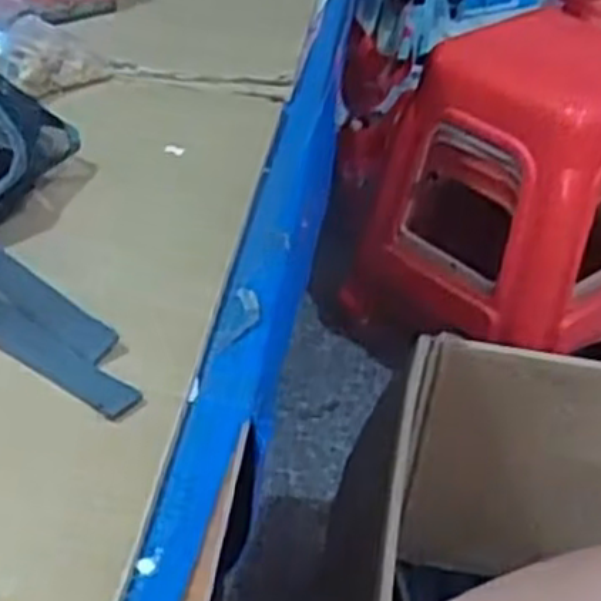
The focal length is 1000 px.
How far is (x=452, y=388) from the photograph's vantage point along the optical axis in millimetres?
1204

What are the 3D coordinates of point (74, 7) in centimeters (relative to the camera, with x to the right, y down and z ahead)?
(-19.6, -25.3, 85.5)

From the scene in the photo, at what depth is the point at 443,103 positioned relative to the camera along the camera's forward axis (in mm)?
1605

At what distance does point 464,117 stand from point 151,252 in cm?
111.6

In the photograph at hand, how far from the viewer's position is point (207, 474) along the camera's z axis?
44.5cm

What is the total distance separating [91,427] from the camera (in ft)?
1.488

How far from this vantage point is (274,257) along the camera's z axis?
23.50 inches

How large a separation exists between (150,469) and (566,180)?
119.5 centimetres

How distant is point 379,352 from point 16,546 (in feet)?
4.952

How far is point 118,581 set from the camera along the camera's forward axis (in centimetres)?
39.0

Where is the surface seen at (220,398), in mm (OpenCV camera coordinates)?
(-39, 47, 484)

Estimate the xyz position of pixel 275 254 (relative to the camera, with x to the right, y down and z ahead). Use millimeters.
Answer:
(-16, -27, 600)

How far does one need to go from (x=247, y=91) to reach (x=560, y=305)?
97.4 cm

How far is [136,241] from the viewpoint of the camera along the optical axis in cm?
58.3

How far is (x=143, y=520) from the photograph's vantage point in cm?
41.8

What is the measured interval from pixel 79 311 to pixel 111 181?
0.150 m

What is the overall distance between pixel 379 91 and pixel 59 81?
4.256 ft

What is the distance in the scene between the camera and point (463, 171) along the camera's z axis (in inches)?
65.83
